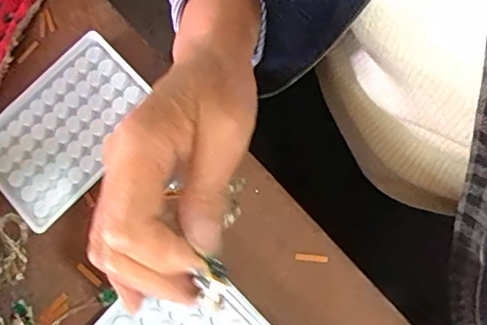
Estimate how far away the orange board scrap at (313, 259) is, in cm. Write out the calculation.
Endpoints: (294, 256), (328, 260)
Physical span ≈ 2.3 cm
Apparent span = √((328 - 294)² + (260 - 256)²) = 34 px
Focal length ≈ 480 px
Distance = focal length × physical span / apparent span = 480 × 2.3 / 34 = 32.5 cm
